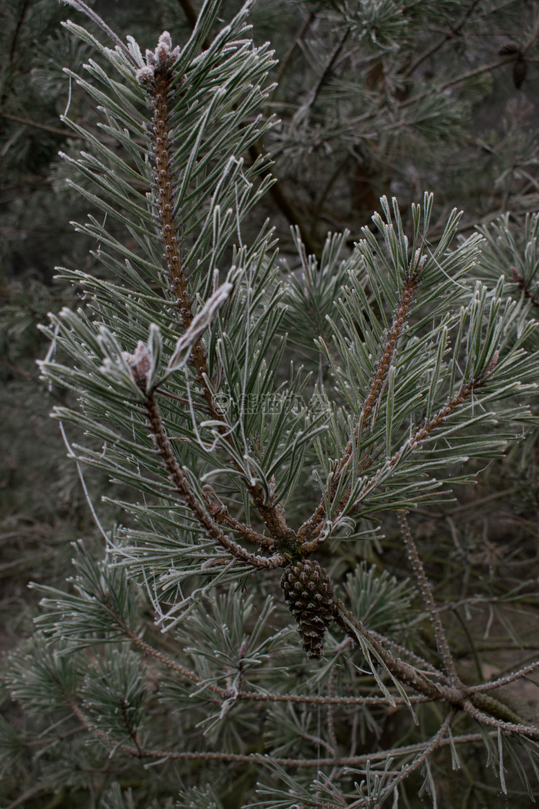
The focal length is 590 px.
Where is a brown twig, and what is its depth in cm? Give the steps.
Position in the image: (174, 261)
Edges: (162, 38), (275, 536)
Apparent size = √((275 - 162)² + (536 - 38)²) = 511 px
Real size ≈ 22.3 cm
Depth = focal length × real size / apparent size = 590 × 22.3 / 511 = 25.7 cm
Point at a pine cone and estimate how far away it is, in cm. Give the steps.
Position in the image: (309, 603)
Edges: (302, 561), (318, 659)
Apparent size = √((318 - 302)² + (659 - 561)²) = 99 px
Real size ≈ 4.6 cm
Depth = focal length × real size / apparent size = 590 × 4.6 / 99 = 27.4 cm
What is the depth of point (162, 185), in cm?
25.7
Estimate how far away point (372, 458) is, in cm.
28.6
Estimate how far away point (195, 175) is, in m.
0.263
